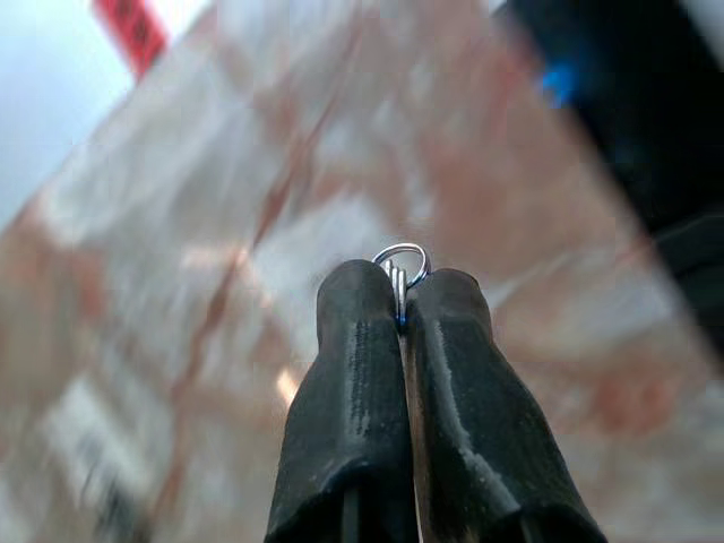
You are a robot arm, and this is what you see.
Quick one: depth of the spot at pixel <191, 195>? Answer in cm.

Roughly 32.6 cm.

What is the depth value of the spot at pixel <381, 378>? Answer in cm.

Maybe 6.3 cm.

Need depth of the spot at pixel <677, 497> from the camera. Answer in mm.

It's about 243 mm away.

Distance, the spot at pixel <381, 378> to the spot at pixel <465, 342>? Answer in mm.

Just about 14 mm.

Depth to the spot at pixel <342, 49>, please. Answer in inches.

About 10.5 in.

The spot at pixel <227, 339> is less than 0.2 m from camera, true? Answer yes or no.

No.

